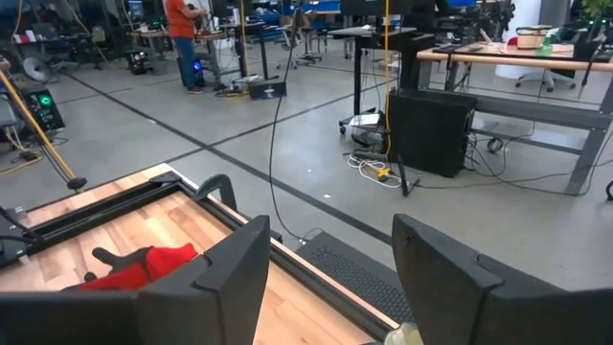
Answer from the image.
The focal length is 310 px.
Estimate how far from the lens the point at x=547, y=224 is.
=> 6.1 ft.
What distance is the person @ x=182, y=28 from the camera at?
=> 13.9 ft.
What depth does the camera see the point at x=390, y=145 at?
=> 8.4 ft.
